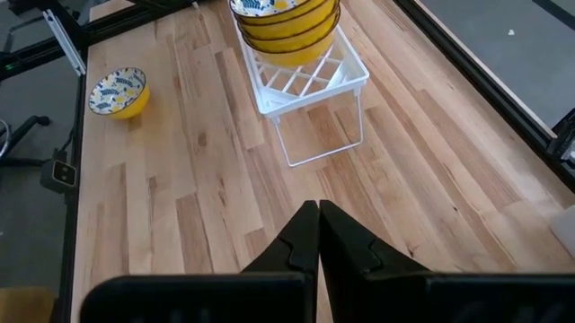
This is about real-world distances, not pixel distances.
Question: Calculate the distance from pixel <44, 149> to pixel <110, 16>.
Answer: 143 cm.

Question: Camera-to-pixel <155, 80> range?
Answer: 65 cm.

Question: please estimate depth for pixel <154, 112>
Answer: 60 cm.

